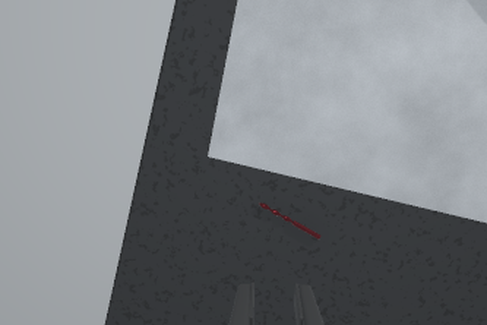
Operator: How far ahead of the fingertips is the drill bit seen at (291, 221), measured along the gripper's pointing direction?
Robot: It's 3.4 inches.
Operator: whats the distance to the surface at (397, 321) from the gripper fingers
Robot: My estimate: 6.2 inches.
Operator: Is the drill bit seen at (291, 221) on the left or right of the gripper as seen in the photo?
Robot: Right, no doubt.
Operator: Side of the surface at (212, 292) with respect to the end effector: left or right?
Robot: Easy: left.
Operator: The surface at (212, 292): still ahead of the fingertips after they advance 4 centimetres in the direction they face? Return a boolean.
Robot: true
